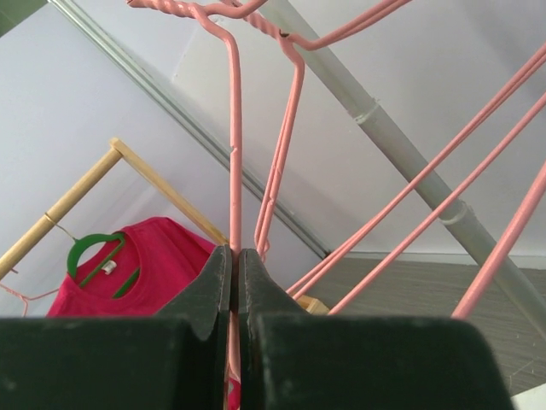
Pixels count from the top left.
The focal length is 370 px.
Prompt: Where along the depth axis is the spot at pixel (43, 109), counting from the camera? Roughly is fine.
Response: 31 in

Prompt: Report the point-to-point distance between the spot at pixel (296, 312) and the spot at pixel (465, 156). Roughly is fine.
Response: 19 in

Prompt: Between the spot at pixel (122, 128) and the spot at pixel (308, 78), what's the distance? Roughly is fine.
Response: 20 in

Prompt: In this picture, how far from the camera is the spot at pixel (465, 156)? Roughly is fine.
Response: 20 in

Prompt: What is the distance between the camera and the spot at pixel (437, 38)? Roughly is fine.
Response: 16 in

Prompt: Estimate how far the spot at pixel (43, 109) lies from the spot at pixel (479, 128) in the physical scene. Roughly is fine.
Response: 33 in

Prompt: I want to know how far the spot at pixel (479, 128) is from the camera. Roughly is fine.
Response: 18 in

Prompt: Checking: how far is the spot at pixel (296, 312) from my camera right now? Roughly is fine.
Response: 3 in

